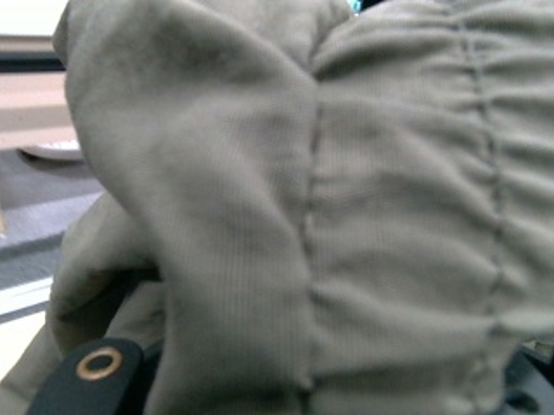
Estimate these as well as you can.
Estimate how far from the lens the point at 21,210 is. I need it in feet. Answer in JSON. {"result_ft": 4.5}
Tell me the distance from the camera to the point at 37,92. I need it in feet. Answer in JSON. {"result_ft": 3.7}
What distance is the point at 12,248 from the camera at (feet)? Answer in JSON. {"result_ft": 4.0}
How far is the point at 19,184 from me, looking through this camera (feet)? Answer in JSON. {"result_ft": 4.9}
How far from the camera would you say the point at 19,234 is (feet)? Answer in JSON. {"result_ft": 4.2}
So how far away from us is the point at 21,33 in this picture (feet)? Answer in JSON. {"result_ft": 3.5}
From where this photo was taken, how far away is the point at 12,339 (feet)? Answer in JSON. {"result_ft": 1.3}
